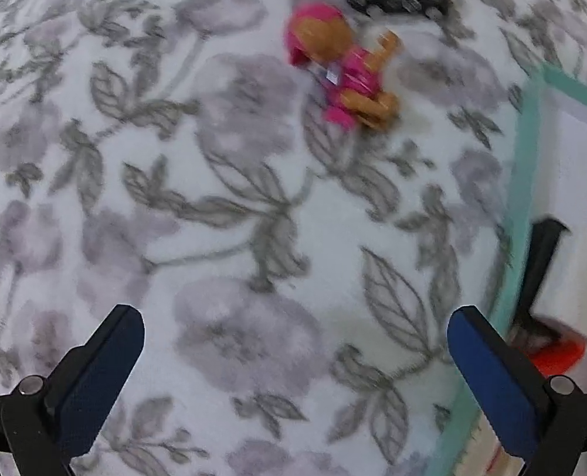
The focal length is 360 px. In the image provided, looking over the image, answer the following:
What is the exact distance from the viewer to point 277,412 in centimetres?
16.4

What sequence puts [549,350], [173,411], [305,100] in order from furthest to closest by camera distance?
[305,100] > [173,411] > [549,350]

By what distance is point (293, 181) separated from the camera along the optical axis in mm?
184

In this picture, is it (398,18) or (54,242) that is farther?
(398,18)

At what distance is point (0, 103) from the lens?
20.0cm

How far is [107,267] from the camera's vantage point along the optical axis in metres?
0.18

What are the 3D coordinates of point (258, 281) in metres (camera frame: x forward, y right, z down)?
(0.175, -0.017, 0.022)

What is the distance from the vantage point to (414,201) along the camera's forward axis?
0.591 feet

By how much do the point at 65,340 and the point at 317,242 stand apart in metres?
0.15

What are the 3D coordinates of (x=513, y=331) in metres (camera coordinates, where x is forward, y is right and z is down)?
(0.156, 0.113, 0.051)

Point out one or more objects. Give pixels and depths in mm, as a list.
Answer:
- floral bedspread (119, 155): 189 mm

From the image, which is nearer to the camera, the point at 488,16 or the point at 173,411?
the point at 173,411

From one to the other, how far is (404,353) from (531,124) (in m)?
0.14

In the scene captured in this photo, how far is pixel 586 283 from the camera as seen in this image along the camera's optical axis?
0.376ft

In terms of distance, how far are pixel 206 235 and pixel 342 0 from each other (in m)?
0.18

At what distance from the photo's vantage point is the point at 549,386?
64 mm

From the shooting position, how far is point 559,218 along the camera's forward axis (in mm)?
172
